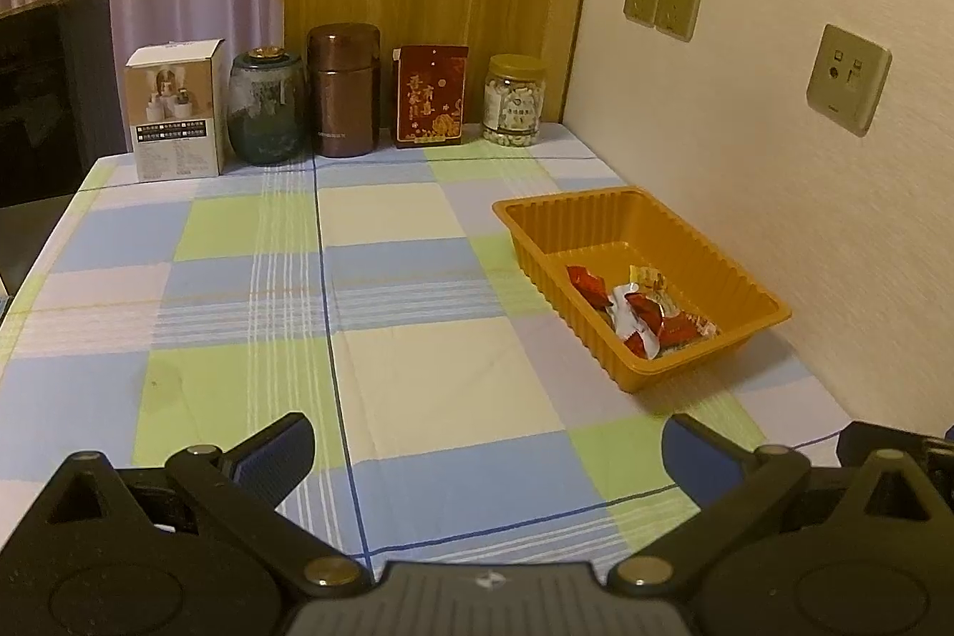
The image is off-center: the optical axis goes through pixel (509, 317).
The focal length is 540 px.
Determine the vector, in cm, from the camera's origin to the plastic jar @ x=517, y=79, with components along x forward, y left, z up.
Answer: (80.5, -4.7, 33.2)
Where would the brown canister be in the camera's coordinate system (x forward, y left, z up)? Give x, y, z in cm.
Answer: (69.3, 20.6, 34.0)
